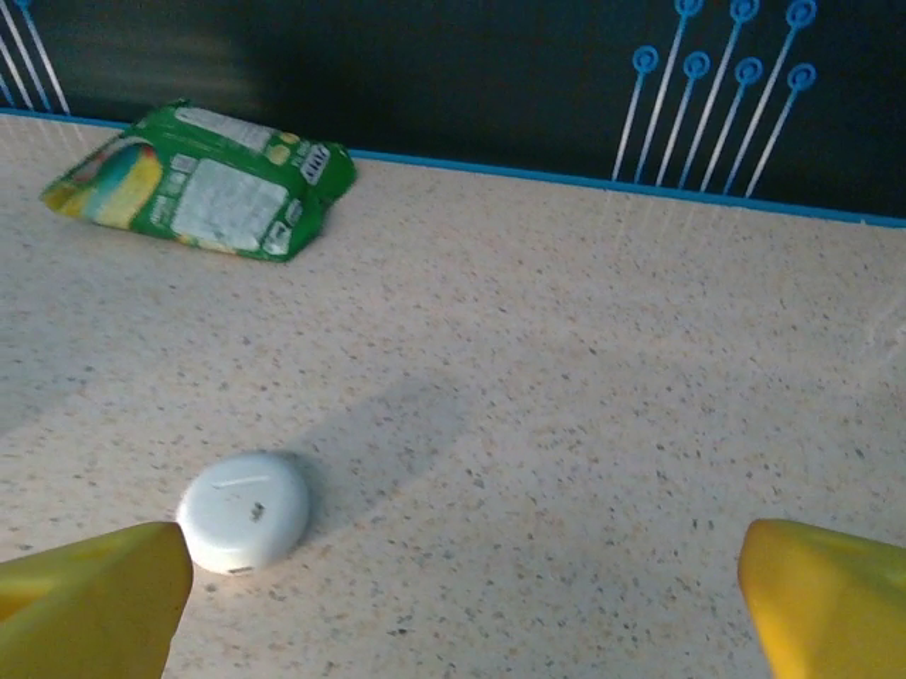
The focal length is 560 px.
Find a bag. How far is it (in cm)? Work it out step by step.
Position in the image: (200, 177)
Endpoints: (95, 151), (329, 205)
Apparent size = sqrt((329 - 95)^2 + (205 - 151)^2) = 240 px
True size: about 15.7 cm
Depth = focal length * true size / apparent size = 560 * 15.7 / 240 = 36.6 cm
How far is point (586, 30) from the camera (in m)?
0.398
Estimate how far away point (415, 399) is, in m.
0.278
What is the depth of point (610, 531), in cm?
23.3
